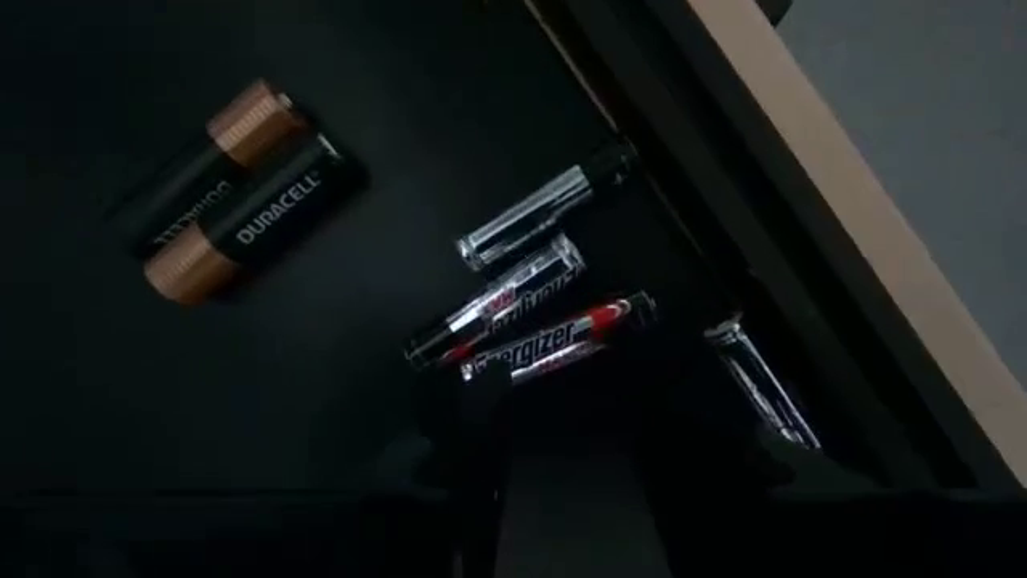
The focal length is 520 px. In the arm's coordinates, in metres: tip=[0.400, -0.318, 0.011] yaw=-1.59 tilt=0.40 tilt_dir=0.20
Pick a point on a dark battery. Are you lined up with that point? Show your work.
Dark battery: at (543, 273)
Spot straight below the gripper: (567, 374)
Error right in the picture: about -0.005 m
Error up in the picture: about 0.023 m
Picture right, in the arm's axes = (cos(yaw), sin(yaw)) = (cos(-1.59), sin(-1.59)) = (-0.019, -1.000)
Picture up, in the arm's axes = (-sin(yaw), cos(yaw)) = (1.000, -0.019)
Move = error right * picture right + error up * picture up = -0.005 * (-0.019, -1.000) + 0.023 * (1.000, -0.019) = (0.023, 0.005) m
Target = tip + move = (0.400, -0.318) + (0.023, 0.005) = (0.423, -0.313) m
Length of the move = sqrt(0.023^2 + 0.005^2) = 0.024 m
Lined up (within 0.02 m)? 0.024 >= 0.02, so no
